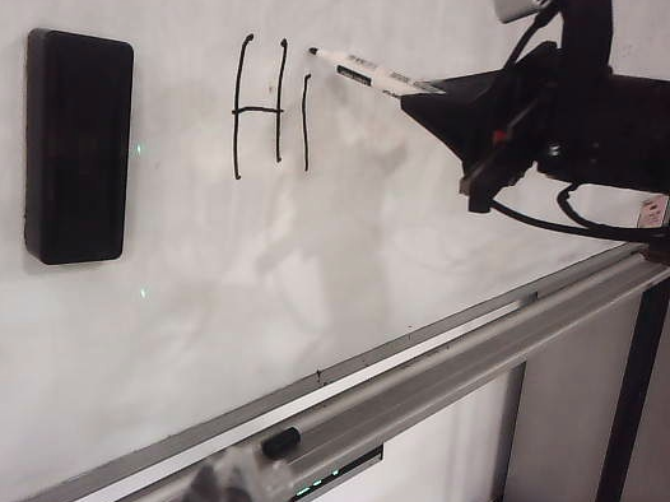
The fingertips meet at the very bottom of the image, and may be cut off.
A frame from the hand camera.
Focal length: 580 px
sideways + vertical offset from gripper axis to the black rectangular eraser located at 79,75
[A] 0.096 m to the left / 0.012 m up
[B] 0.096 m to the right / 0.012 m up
A
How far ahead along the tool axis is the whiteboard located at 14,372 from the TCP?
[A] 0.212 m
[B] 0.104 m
A
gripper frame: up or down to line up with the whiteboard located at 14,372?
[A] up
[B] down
B
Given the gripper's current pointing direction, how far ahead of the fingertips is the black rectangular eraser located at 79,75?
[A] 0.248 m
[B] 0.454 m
A
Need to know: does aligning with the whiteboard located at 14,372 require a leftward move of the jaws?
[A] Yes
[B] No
A
